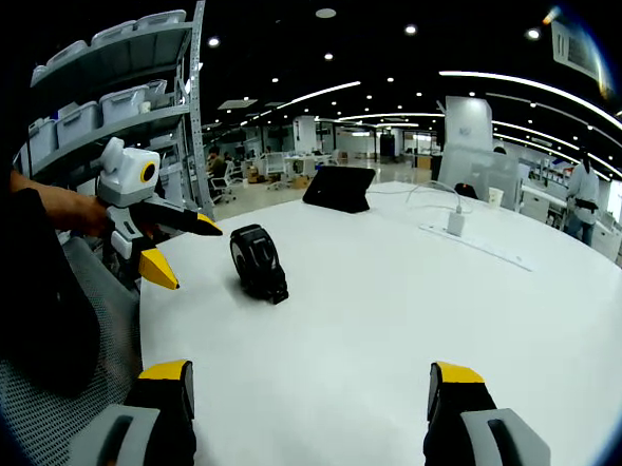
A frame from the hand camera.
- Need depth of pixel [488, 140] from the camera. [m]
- The distance between the lens and pixel [488, 140] is 3.26 metres.
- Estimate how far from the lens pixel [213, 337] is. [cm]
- Pixel [213, 337] sits 22 centimetres from the camera.
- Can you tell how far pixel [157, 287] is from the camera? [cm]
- Pixel [157, 287] sits 32 centimetres from the camera.
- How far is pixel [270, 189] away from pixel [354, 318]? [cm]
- Measured point to point, pixel [270, 189] and pixel [354, 318] are 454 centimetres apart.
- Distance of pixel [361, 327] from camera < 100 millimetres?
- Nope
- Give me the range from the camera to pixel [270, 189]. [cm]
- The camera sees pixel [270, 189] at a depth of 457 centimetres.
